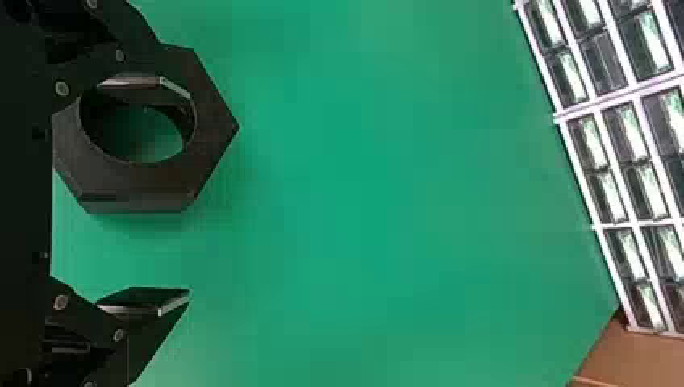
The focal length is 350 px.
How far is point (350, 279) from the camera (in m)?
0.272
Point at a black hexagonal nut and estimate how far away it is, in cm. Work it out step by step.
Pixel: (116, 186)
Opposite edges: (70, 189), (222, 98)
Size in the image = √((222 − 70)² + (189 − 98)²) = 177 px
True size ≈ 8.7 cm
Distance = focal length × true size ÷ size in the image = 350 × 8.7 ÷ 177 = 17.2 cm
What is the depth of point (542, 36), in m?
0.461
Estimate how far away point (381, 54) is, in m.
0.332
